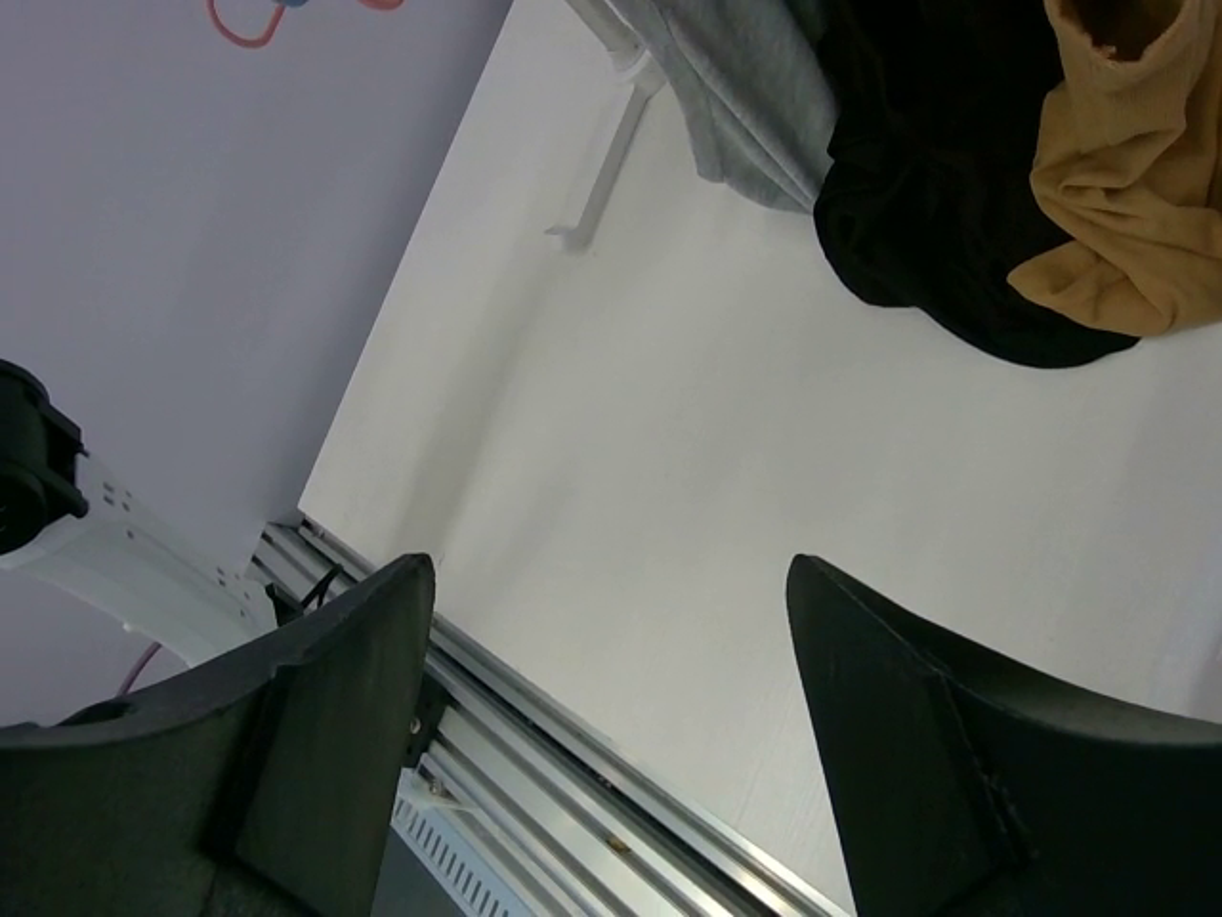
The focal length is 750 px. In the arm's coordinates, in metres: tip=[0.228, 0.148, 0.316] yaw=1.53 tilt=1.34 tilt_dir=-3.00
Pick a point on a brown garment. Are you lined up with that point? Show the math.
Brown garment: pixel (1127, 170)
Spot straight below the gripper: (988, 693)
Gap right in the image ≈ 0.117 m
Gap up in the image ≈ 0.208 m
Image right, in the arm's axes = (cos(yaw), sin(yaw)) = (cos(1.53), sin(1.53)) = (0.041, 0.999)
Image up, in the arm's axes = (-sin(yaw), cos(yaw)) = (-0.999, 0.041)
Move = gap right × image right + gap up × image up = 0.117 × (0.041, 0.999) + 0.208 × (-0.999, 0.041) = (-0.203, 0.125) m
Goal = tip + move = (0.228, 0.148) + (-0.203, 0.125) = (0.025, 0.273) m
Distance to move = √((-0.203)² + 0.125²) = 0.238 m
Lined up (within 0.02 m)? 0.238 ≥ 0.02, so no
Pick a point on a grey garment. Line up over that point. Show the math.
Grey garment: pixel (739, 65)
Spot straight below the gripper: (988, 693)
Gap right in the image ≈ -0.026 m
Gap up in the image ≈ 0.300 m
Image right, in the arm's axes = (cos(yaw), sin(yaw)) = (cos(1.53), sin(1.53)) = (0.041, 0.999)
Image up, in the arm's axes = (-sin(yaw), cos(yaw)) = (-0.999, 0.041)
Move = gap right × image right + gap up × image up = -0.026 × (0.041, 0.999) + 0.300 × (-0.999, 0.041) = (-0.301, -0.014) m
Goal = tip + move = (0.228, 0.148) + (-0.301, -0.014) = (-0.073, 0.134) m
Distance to move = √((-0.301)² + (-0.014)²) = 0.301 m
Lined up before the move (within 0.02 m)? 0.301 ≥ 0.02, so no
